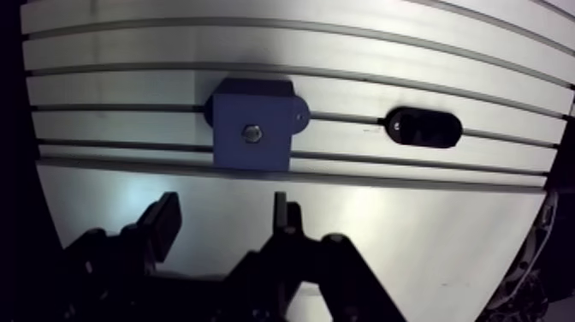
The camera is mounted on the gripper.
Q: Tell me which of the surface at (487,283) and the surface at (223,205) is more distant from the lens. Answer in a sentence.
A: Looking at the surface at (487,283) and the surface at (223,205), the one further back is the surface at (487,283).
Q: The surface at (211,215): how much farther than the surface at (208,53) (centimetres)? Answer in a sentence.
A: In this image, the surface at (211,215) is behind the surface at (208,53) by roughly 8.6 centimetres.
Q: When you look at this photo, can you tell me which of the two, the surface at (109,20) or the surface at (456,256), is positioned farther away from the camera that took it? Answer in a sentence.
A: Of the surface at (109,20) and the surface at (456,256), the one with the larger depth is the surface at (456,256).
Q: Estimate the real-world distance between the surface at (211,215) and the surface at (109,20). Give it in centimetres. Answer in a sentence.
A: The surface at (211,215) and the surface at (109,20) are 27.6 centimetres apart.
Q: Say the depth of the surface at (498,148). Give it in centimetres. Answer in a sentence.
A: Measured from the camera, the surface at (498,148) is 38.9 centimetres away.
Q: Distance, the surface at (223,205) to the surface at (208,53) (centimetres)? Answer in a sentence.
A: The straight-line distance between the surface at (223,205) and the surface at (208,53) is 18.9 centimetres.
